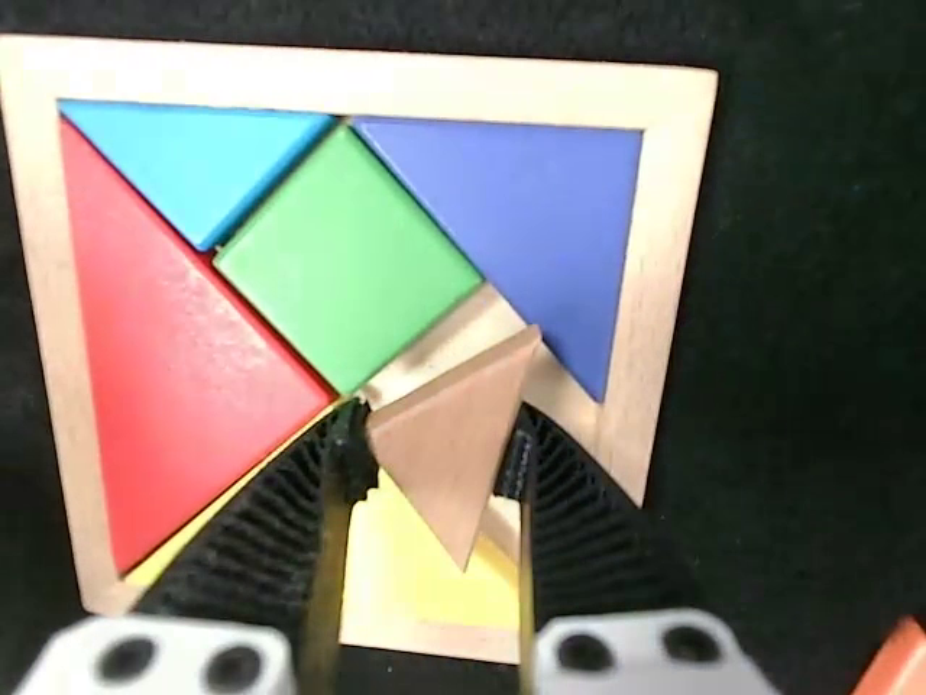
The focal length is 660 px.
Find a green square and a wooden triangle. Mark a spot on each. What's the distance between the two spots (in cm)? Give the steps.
Green square: at (345, 261), depth ≈ 11.8 cm
Wooden triangle: at (450, 436), depth ≈ 11.4 cm
Difference across the image ≈ 3.6 cm
Depth difference = 11.8 - 11.4 = 0.4 cm
Distance = sqrt(difference across the image^2 + depth difference^2) = sqrt(3.6^2 + 0.4^2) = 3.6 cm
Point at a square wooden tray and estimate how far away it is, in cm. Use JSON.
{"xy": [679, 217], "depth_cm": 11.4}
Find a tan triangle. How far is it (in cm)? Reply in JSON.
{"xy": [446, 469], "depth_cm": 11.6}
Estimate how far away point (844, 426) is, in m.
0.125
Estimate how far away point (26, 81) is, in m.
0.117
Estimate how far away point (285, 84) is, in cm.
11.3
